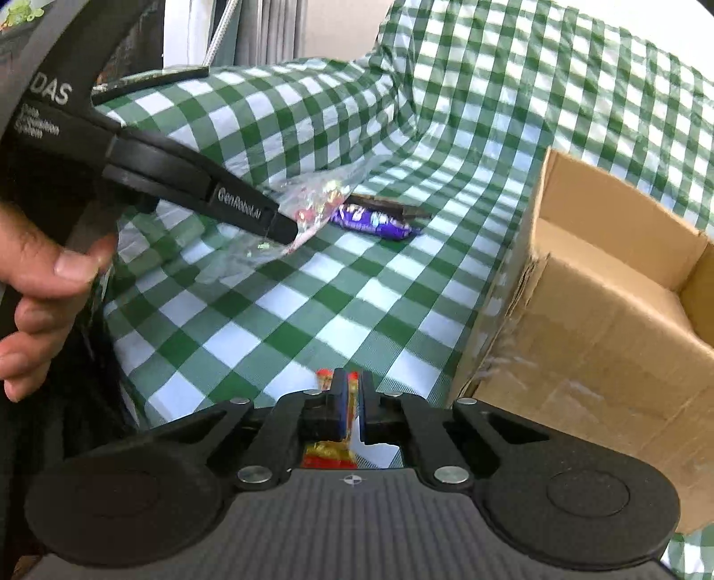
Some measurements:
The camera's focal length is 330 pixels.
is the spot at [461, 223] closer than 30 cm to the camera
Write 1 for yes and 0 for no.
0

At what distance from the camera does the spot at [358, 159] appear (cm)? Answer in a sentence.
The spot at [358, 159] has a depth from the camera of 55.3 cm.

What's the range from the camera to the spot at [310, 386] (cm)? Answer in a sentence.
In this image, the depth of the spot at [310, 386] is roughly 21.5 cm.

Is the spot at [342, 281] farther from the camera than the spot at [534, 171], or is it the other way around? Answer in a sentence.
Between the spot at [342, 281] and the spot at [534, 171], the one lying at greater depth is the spot at [534, 171].

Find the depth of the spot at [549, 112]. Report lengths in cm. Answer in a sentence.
The z-distance from the camera to the spot at [549, 112] is 46.7 cm.

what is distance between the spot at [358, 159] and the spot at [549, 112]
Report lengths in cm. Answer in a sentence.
Measured in 3D, the distance from the spot at [358, 159] to the spot at [549, 112] is 37.6 cm.

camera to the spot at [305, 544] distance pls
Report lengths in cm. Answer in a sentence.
The camera is separated from the spot at [305, 544] by 3.9 cm.

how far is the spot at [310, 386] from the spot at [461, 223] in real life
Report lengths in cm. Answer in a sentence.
The 3D distance between the spot at [461, 223] and the spot at [310, 386] comes to 30.9 cm.

